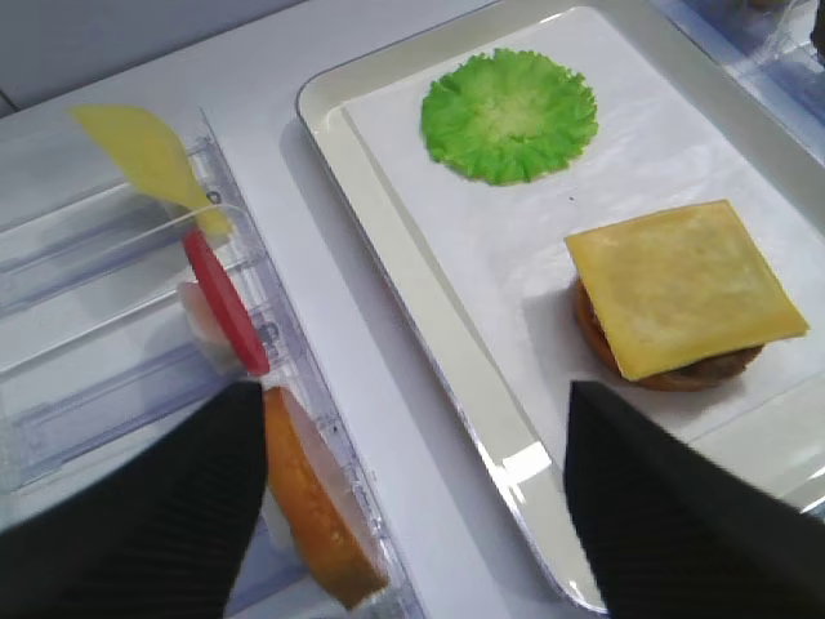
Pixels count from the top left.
What side-to-side motion aligns the claw with the tray seen at (520,444), in mm?
About 53 millimetres right, I think.
How far does the cheese seen at (683,289) sit from the gripper fingertips, in mm?
About 226 millimetres.
Looking down the gripper's axis, how far ahead of the tips is the tray seen at (520,444), in mm?
About 160 millimetres.
End effector frame, image vertical: up or down toward the tray seen at (520,444)?
Move the hand down.
